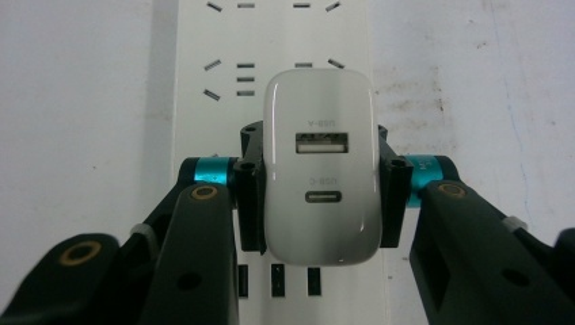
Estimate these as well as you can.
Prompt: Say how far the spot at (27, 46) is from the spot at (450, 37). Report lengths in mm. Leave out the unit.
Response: 233

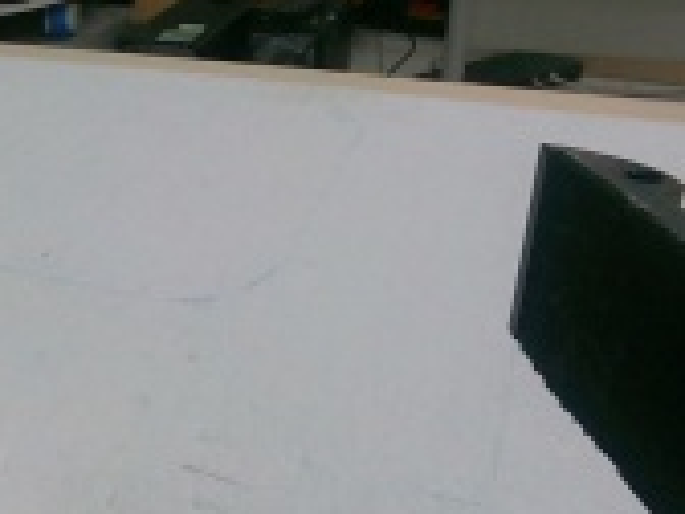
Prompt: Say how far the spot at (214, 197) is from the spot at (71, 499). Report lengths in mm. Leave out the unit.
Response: 156

